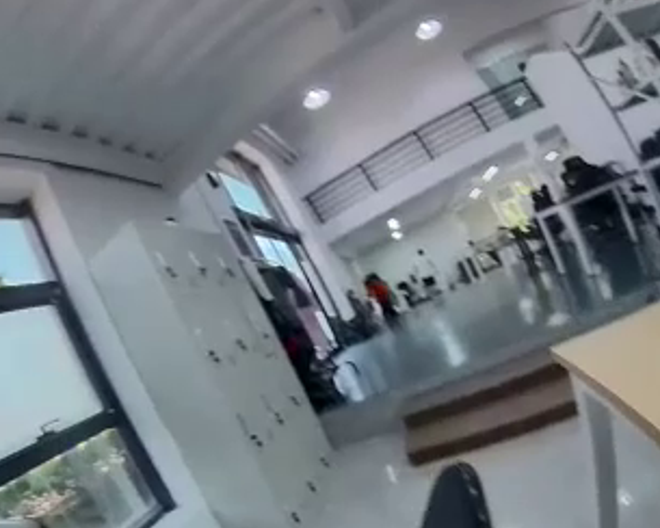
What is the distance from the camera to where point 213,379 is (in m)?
1.30

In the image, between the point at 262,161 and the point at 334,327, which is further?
the point at 262,161

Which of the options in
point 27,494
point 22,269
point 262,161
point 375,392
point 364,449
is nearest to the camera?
point 27,494

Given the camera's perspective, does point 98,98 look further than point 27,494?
Yes

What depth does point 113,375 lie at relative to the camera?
142.4 centimetres

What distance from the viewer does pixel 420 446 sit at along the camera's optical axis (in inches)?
67.17

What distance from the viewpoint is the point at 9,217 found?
146.2 cm

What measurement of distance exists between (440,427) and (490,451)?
36.1 centimetres

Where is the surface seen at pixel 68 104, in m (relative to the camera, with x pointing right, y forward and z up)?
(-1.469, 1.642, 1.109)

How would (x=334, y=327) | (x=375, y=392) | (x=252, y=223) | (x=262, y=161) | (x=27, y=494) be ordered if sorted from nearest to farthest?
(x=27, y=494) → (x=375, y=392) → (x=252, y=223) → (x=334, y=327) → (x=262, y=161)

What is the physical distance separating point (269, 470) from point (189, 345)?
71.2 cm

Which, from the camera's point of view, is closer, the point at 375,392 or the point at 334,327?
the point at 375,392

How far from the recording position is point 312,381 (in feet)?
8.90

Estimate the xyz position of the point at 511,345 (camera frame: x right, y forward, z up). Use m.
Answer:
(1.300, 2.248, -0.489)

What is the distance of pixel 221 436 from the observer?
1.28 metres

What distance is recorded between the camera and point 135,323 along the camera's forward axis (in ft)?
4.54

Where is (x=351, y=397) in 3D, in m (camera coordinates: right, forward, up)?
(0.214, 2.599, -1.077)

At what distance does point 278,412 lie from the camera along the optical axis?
1.64m

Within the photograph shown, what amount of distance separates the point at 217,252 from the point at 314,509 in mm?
1644

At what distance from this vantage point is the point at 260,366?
1.74 metres

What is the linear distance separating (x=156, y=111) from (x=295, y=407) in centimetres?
228.2

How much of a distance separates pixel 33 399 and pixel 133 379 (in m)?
0.52

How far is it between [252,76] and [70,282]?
197.5 cm
